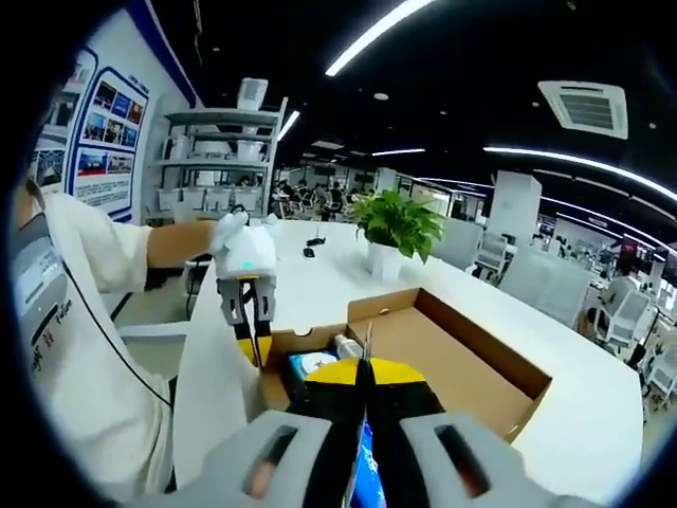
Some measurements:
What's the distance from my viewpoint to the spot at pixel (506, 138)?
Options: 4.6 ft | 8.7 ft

8.7 ft

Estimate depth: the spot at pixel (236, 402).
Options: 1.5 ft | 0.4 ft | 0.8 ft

0.8 ft

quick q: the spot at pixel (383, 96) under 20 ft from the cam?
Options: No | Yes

Yes

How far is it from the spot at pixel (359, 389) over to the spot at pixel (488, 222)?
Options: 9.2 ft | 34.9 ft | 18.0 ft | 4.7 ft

18.0 ft

